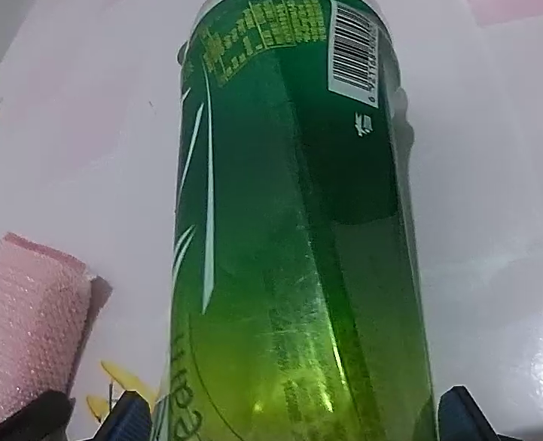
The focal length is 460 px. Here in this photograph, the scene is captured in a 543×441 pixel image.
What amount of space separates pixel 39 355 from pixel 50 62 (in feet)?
1.037

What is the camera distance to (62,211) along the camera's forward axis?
0.833ft

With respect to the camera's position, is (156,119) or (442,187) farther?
(156,119)

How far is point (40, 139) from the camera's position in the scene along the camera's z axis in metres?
0.317

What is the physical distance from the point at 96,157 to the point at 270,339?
20.7 cm

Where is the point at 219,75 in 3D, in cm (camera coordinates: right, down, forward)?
(-1.4, -4.0, 12.3)

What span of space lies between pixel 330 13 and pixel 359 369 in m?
0.096

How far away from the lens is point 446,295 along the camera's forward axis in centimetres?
13.1

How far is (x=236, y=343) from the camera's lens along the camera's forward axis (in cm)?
9.4

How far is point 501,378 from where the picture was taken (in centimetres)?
11.2

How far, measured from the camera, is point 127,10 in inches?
13.56

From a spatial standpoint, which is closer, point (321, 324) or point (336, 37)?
point (321, 324)

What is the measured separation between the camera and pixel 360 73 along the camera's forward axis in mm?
120

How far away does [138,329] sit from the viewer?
18.4 centimetres

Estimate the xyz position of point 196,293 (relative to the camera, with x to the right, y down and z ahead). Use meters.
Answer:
(-0.017, 0.016, 0.103)

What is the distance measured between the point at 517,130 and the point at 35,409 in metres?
0.217

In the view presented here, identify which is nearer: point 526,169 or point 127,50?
point 526,169
